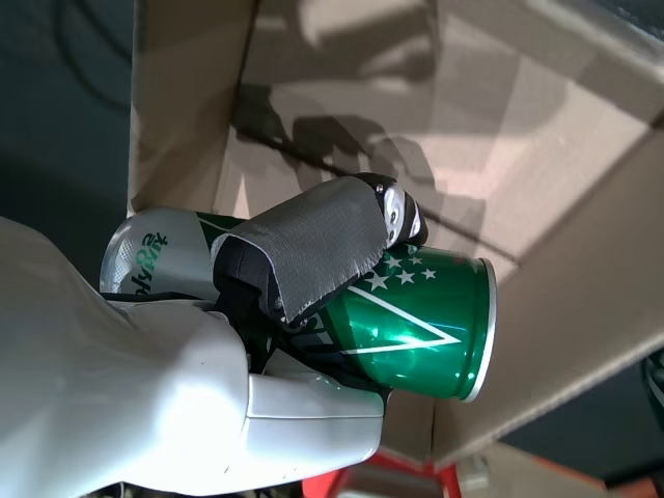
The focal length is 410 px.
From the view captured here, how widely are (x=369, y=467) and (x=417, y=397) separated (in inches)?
39.24

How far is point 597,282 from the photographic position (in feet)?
0.587

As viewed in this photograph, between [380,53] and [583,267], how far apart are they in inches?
5.46

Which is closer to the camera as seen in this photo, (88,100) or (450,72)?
(450,72)

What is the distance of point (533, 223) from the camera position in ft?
0.755

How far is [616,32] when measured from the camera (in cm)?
16.7

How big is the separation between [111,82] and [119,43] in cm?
2.4

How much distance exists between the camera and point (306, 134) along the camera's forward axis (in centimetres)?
22.1

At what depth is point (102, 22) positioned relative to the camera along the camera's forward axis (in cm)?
20.1

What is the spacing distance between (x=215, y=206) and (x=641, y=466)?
0.459m

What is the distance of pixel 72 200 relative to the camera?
0.942 ft

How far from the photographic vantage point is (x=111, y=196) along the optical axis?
0.279m

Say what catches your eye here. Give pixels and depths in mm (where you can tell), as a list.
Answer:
- open cardboard box (581,260): 196 mm
- green can (405,316)

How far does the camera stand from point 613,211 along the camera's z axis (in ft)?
0.627

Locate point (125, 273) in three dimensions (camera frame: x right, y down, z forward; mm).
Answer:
(-69, 7, 133)

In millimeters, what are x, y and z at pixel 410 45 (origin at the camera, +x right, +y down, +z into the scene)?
(34, -93, 183)

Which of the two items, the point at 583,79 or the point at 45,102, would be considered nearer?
the point at 583,79

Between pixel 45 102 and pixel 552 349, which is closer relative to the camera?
pixel 552 349
